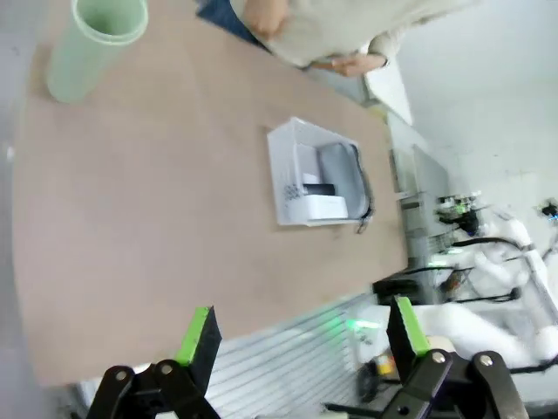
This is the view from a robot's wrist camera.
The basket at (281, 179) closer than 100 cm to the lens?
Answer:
Yes.
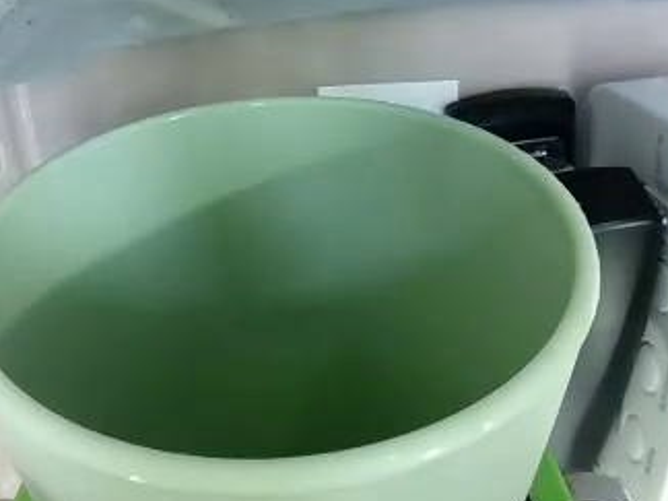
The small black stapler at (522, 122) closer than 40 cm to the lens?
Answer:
Yes.
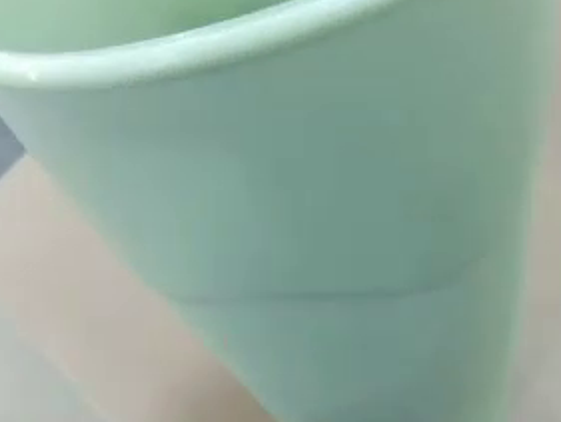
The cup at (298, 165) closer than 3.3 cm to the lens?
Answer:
No.
